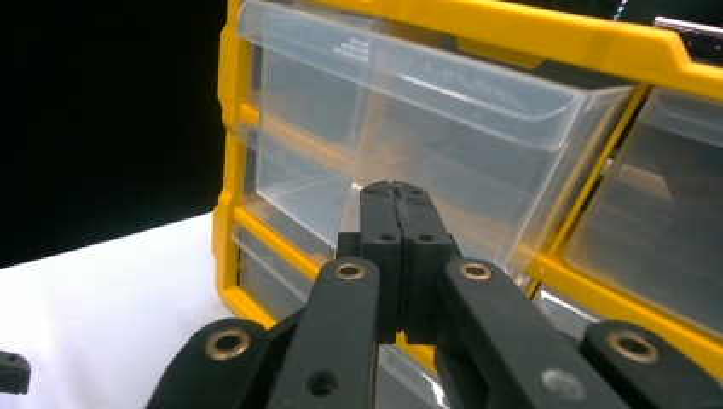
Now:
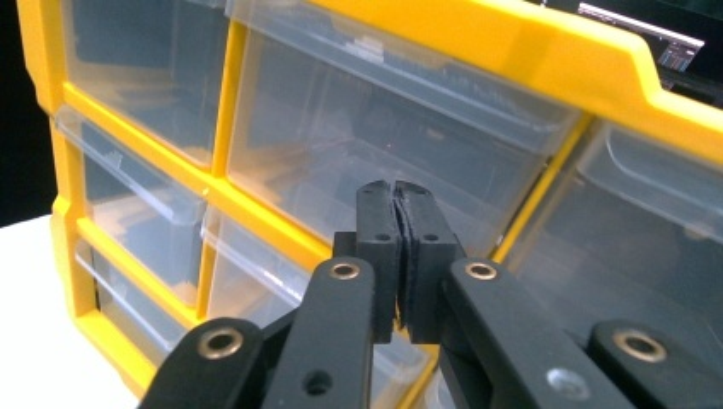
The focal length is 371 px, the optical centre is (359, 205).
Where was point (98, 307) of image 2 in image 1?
[237, 283]
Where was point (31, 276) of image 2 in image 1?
[184, 262]
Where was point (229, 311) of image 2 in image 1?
hidden
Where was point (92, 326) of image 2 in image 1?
[235, 296]
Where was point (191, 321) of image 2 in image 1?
hidden
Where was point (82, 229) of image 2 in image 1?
[238, 215]
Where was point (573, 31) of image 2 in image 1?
[628, 33]
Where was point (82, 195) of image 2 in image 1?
[241, 188]
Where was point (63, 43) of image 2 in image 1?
[247, 77]
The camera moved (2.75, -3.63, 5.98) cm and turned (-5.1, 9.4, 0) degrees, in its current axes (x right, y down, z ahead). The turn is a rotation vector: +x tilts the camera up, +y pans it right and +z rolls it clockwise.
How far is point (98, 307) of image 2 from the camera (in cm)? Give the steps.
Same point in image 1: (237, 283)
Lens distortion: small
With the camera's turn undone = (237, 283) rotated by (5.1, -9.4, 0) degrees = (168, 253)
Parallax in x = 168 - 98 = 70 px
Pixels from centre = 168 - 359 = -191 px
Depth = (focal length · move right - pixels from centre · move ahead) / parallax = (371 · 2.75 - (-191) · 5.98) / 70 = (1020.25 - (-1142.18)) / 70 = 2162.43 / 70 = 30.9 cm
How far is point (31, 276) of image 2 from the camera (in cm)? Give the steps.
Same point in image 1: (184, 262)
Lens distortion: small
With the camera's turn undone = (184, 262) rotated by (5.1, -9.4, 0) degrees = (105, 232)
Parallax in x = 105 - 31 = 74 px
Pixels from centre = 105 - 359 = -254 px
Depth = (focal length · move right - pixels from centre · move ahead) / parallax = (371 · 2.75 - (-254) · 5.98) / 74 = (1020.25 - (-1518.92)) / 74 = 2539.17 / 74 = 34.3 cm
